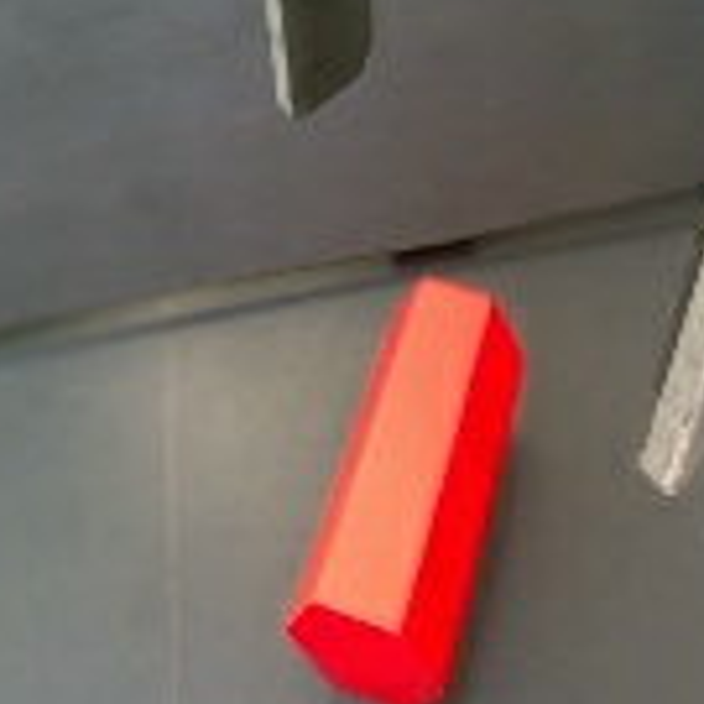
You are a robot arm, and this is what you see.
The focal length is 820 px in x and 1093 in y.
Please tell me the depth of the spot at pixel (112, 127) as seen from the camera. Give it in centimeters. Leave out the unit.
34.0
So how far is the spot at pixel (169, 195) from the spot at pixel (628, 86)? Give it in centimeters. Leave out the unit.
19.5
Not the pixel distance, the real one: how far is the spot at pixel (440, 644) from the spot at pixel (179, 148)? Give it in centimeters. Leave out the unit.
19.0
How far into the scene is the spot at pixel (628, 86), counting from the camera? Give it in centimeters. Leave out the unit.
34.2
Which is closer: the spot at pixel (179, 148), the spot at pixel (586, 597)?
spot at pixel (586, 597)
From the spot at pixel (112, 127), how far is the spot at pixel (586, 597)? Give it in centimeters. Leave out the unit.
22.9
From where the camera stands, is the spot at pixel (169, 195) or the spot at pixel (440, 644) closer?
spot at pixel (440, 644)
